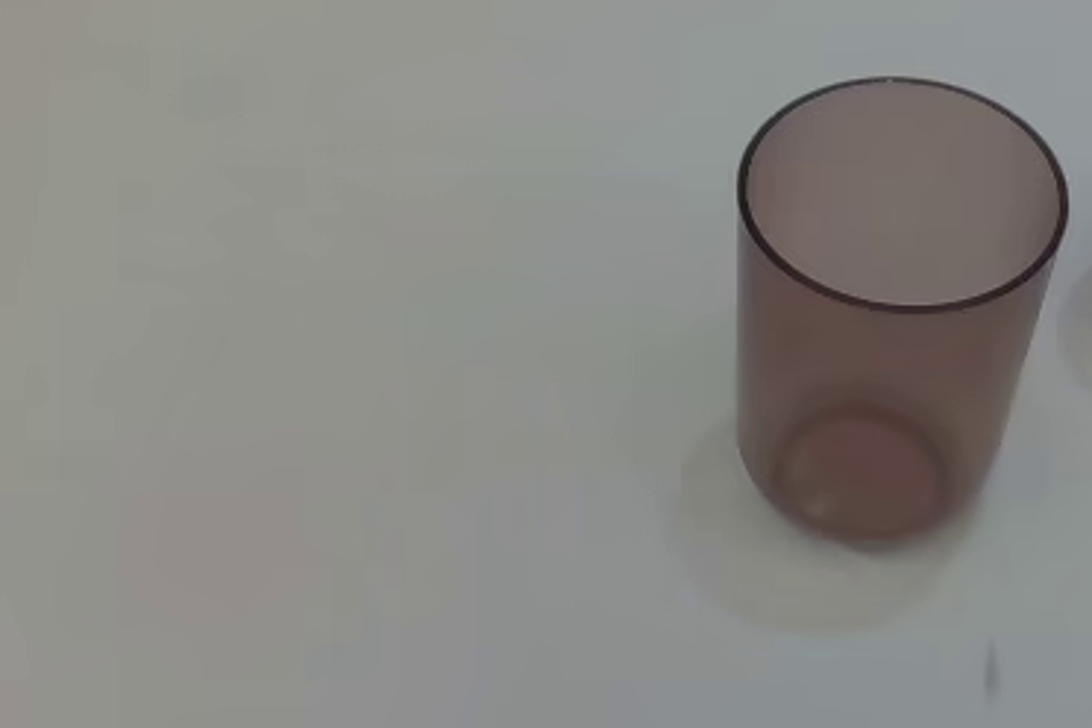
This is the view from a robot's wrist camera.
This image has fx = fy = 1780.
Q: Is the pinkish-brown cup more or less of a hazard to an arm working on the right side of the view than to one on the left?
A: more
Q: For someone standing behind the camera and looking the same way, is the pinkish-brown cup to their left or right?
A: right
